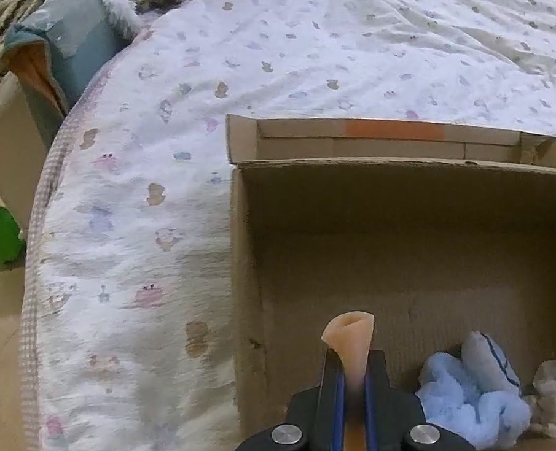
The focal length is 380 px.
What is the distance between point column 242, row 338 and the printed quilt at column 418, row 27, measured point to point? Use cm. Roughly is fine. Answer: 78 centimetres
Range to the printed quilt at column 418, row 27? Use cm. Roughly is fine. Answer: 70 centimetres
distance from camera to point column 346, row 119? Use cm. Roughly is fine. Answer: 36 centimetres
